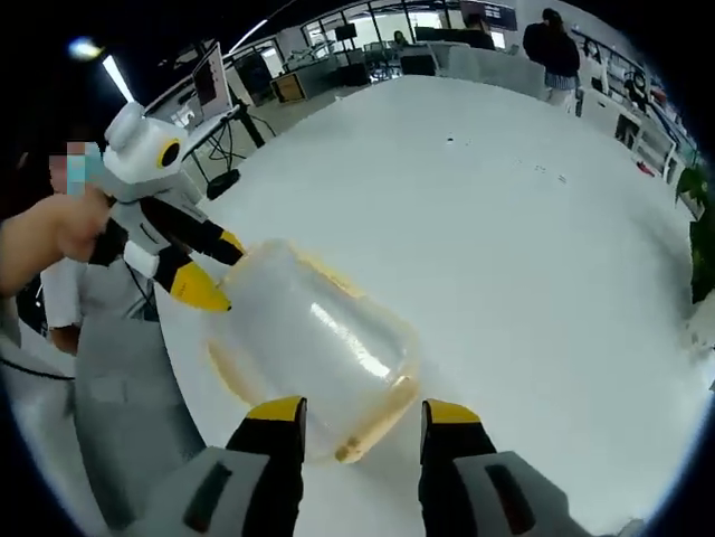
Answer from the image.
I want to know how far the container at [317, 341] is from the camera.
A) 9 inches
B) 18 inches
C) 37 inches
A) 9 inches
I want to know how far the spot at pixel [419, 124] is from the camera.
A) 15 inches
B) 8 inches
A) 15 inches
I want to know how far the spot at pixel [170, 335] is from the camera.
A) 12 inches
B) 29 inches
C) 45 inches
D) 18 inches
A) 12 inches
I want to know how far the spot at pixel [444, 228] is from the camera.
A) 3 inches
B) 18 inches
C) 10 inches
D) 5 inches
C) 10 inches
